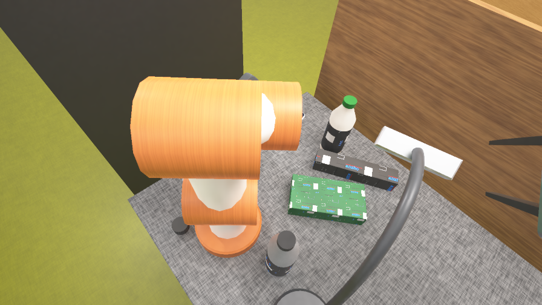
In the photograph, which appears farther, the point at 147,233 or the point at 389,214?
the point at 147,233

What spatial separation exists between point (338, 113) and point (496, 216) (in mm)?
477

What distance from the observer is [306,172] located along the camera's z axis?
69.5 centimetres

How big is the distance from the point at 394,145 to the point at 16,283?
1760 mm

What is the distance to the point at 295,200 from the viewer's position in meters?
0.604

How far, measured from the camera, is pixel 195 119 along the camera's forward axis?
0.803 feet

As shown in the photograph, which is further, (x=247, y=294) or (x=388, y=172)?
(x=388, y=172)

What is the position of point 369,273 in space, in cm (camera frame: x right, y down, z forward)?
(9.7, 11.9, 26.3)

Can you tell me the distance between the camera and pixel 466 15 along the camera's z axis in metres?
0.502

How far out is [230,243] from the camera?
1.786ft

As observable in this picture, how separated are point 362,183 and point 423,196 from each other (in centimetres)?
15.6

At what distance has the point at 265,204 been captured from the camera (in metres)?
0.635

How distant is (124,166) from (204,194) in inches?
32.66

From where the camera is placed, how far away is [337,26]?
2.393ft

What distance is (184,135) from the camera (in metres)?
0.245

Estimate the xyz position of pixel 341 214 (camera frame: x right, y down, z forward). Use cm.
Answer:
(15.6, 13.7, 59.1)

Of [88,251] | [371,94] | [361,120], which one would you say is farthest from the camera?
[88,251]

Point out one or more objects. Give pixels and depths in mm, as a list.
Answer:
- cap [179, 226]: 573 mm
- box [327, 200]: 609 mm
- bottle [339, 126]: 628 mm
